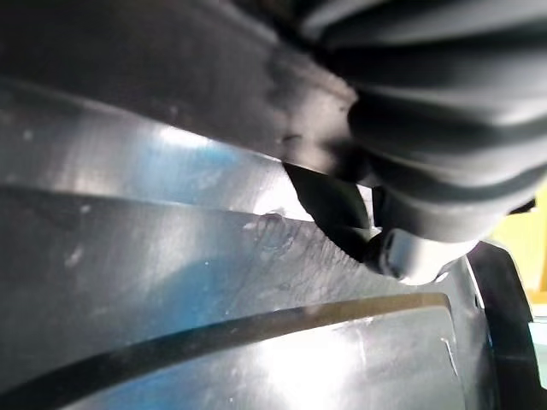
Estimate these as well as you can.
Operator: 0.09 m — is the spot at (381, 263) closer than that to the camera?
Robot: no
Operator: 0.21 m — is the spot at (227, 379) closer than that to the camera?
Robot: yes
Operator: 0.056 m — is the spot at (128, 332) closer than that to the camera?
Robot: no
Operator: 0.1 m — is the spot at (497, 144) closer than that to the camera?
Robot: yes
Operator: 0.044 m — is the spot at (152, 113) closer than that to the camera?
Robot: no
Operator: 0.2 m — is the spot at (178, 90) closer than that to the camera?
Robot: yes
